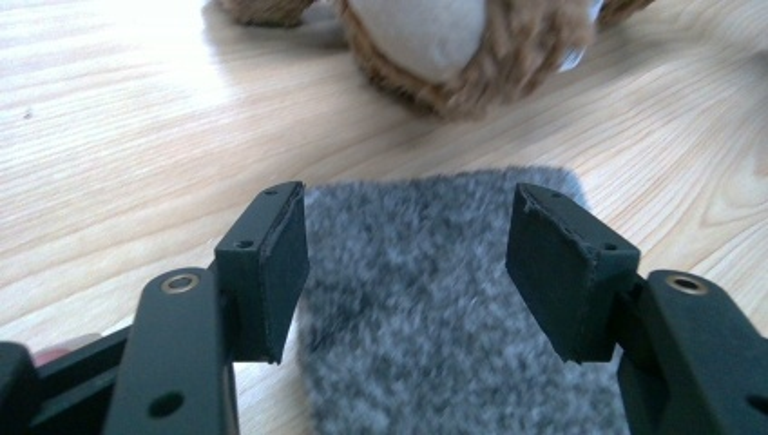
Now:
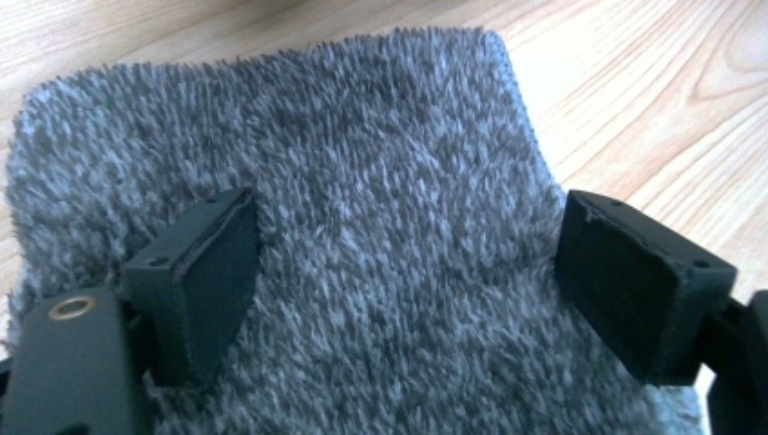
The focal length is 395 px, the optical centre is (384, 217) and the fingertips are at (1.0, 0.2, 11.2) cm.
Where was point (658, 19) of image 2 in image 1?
[673, 163]
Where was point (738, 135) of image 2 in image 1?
[736, 254]
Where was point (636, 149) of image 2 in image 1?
[665, 260]
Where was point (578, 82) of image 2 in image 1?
[622, 206]
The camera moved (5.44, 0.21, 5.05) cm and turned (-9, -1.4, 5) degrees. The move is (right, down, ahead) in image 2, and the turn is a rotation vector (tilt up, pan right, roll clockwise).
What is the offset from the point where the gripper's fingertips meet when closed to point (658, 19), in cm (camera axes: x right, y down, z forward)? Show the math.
Same point in image 1: (673, 163)
Lens distortion: small
Without the rotation = (673, 163) rotated by (9, 1.4, -5) degrees = (691, 69)
Shift in y = 69 - 19 = 50 px
Pixels from centre = 69 - 217 = -148 px
Depth = (focal length · move down - pixels from centre · move ahead) / shift = (395 · 0.21 - (-148) · 5.05) / 50 = (82.95 - (-747.4)) / 50 = 830.35 / 50 = 16.6 cm
Right of the camera ≈ 11.7 cm
Down from the camera ≈ -8.5 cm
From the fingertips = (right, down, depth) - fingertips = (11.7, -8.5, 16.6) - (1.0, 0.2, 11.2) = (10.7, -8.7, 5.4) cm
If I closed now, would that point be between the fingertips? no
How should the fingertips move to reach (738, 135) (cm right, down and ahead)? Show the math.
Same point in image 1: (736, 254)
Lens distortion: small, but there's too little parallax to triangulate reliably
Depth by eye ≈ 14.3 cm
Right of the camera ≈ 13.0 cm
Down from the camera ≈ -3.0 cm
From the fingertips = (right, down, depth) - fingertips = (13.0, -3.0, 14.3) - (1.0, 0.2, 11.2) = (12.0, -3.2, 3.1) cm
If I closed now, would that point be between the fingertips? no
